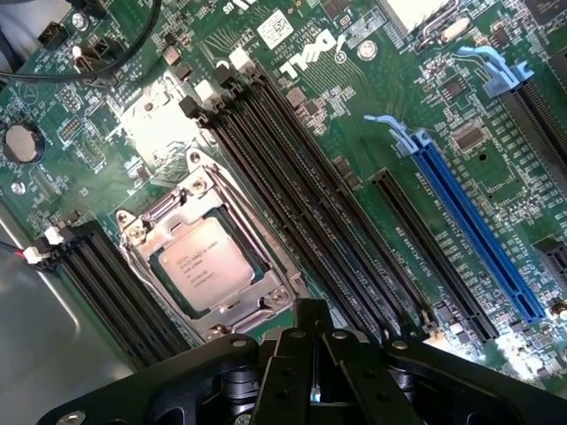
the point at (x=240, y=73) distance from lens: 6 inches.
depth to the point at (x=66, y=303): 8 inches.
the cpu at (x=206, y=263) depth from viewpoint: 7 inches.
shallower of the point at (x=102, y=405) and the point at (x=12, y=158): The point at (x=102, y=405).
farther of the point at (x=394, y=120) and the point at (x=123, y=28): The point at (x=123, y=28).
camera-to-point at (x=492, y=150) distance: 6 inches.
